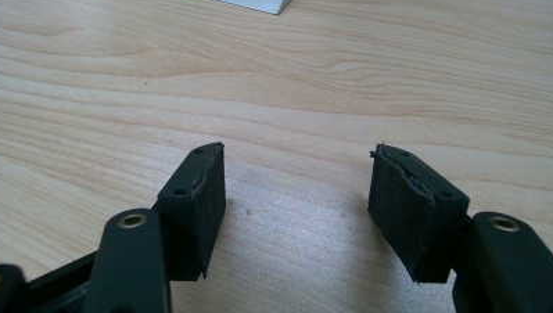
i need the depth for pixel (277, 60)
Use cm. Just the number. 15.9
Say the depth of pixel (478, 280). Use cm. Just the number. 6.4
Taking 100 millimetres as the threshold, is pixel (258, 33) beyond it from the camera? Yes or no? Yes.
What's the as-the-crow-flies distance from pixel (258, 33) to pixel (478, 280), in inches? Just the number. 6.1
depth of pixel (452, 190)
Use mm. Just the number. 70
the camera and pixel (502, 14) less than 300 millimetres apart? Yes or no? Yes.
